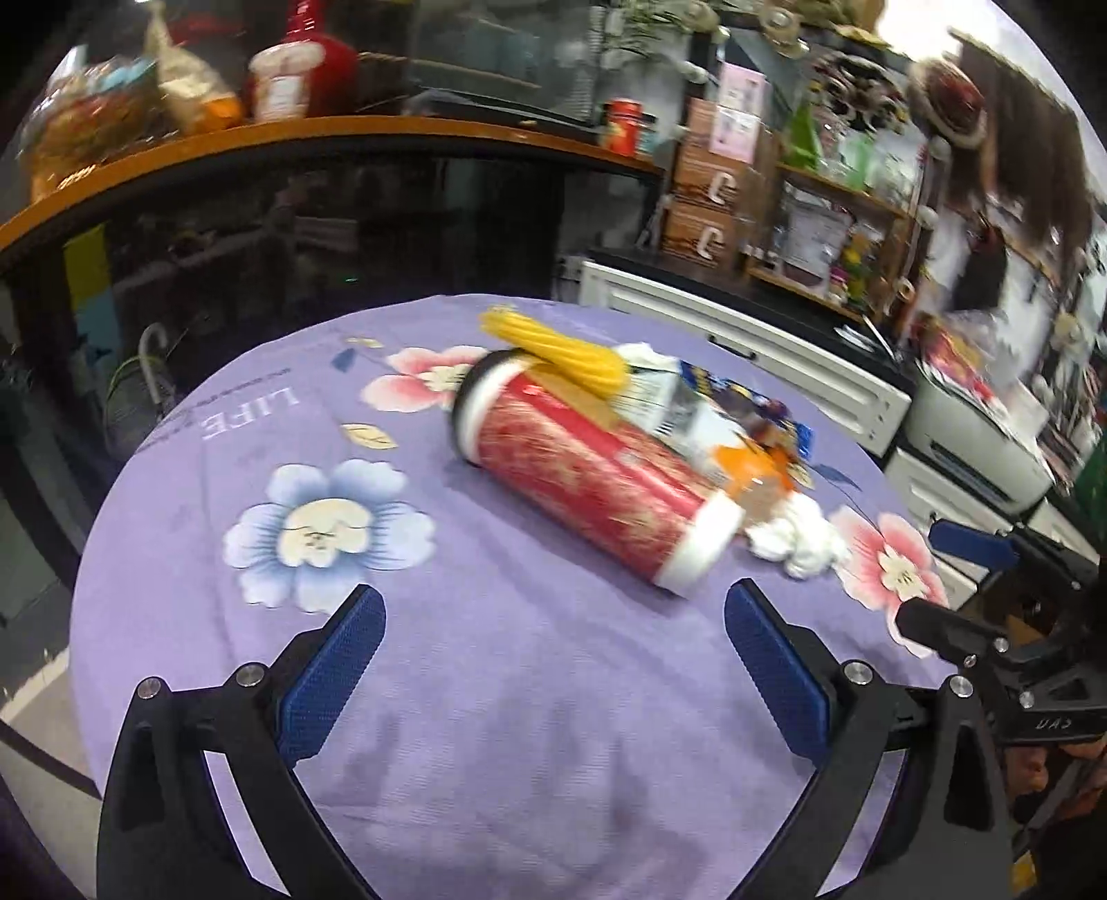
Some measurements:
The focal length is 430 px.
Width-wise, the red-labelled can at pixel <520, 420> comes in at 6.7 cm.
Straight-line distance, the purple cloth at pixel <551, 726> to the red-labelled can at pixel <520, 420>: 16.1 cm.
Of the purple cloth at pixel <551, 726> and the red-labelled can at pixel <520, 420>, the shallower in depth is the purple cloth.
